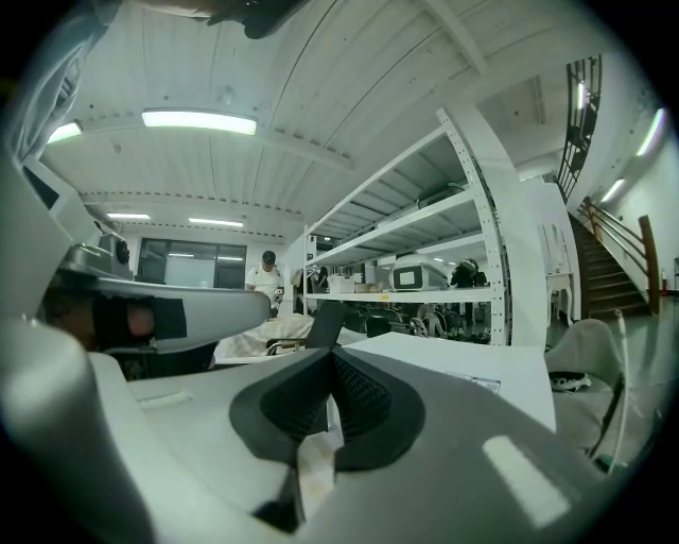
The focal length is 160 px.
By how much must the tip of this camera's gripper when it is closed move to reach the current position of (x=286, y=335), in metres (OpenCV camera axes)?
(-0.469, 0.574, 1.329)

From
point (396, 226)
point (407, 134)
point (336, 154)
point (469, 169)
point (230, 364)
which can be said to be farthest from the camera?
point (336, 154)

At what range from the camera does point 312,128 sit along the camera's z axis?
147.8 cm

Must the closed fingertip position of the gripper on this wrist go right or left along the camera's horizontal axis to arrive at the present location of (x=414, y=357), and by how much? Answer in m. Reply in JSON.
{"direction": "right", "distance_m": 0.170}

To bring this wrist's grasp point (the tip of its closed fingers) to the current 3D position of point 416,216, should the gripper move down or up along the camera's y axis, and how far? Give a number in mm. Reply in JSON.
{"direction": "up", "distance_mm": 327}

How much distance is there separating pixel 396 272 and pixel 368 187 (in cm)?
65.9

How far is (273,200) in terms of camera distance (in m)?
2.985

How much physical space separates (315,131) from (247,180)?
145.3cm

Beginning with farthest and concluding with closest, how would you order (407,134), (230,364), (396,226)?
(407,134) > (396,226) > (230,364)

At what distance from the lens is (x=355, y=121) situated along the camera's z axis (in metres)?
1.409

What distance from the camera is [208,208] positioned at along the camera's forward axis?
262.7 cm

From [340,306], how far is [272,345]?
65.6 cm

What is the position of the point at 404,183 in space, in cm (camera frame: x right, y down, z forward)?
(52.2, -66.3, 109.6)

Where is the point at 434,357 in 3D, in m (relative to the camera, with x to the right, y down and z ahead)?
(0.202, 0.182, 0.279)

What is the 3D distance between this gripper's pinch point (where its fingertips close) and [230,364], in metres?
0.311

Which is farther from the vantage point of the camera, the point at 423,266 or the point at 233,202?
the point at 233,202

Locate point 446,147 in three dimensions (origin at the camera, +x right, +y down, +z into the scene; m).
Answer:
(0.647, -0.725, 0.705)

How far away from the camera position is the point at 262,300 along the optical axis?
0.096 m

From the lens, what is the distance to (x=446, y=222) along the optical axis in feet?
2.752

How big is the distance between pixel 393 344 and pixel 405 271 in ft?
2.286

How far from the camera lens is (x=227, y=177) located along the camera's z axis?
2134mm

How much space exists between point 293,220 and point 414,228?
10.337 feet

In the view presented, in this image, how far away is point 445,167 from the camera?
34.41 inches

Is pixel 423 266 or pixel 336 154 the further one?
pixel 336 154

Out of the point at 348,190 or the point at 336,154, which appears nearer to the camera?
the point at 336,154

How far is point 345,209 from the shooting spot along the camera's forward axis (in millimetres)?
1510

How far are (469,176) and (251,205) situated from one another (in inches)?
143.42
